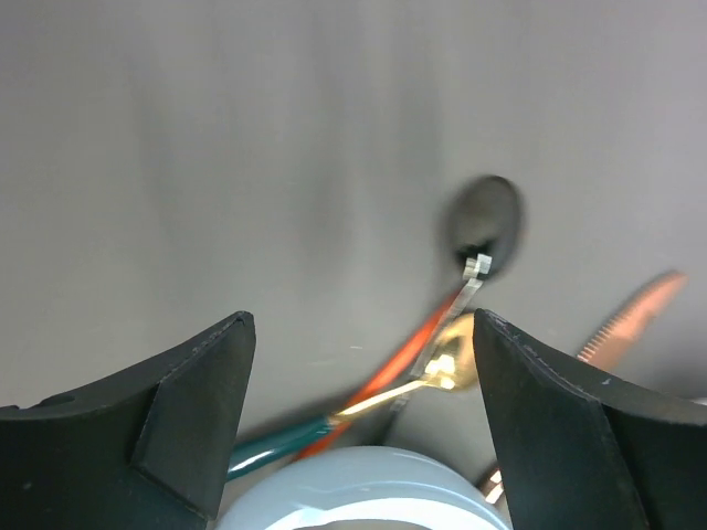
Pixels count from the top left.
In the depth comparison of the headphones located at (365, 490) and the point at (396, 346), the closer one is the headphones located at (365, 490).
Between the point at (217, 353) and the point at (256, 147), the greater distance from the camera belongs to the point at (256, 147).
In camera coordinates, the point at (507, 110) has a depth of 21 cm.
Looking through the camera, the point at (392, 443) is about 24 cm away.
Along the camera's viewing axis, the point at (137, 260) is 20 cm out.
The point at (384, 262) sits 22 cm from the camera.
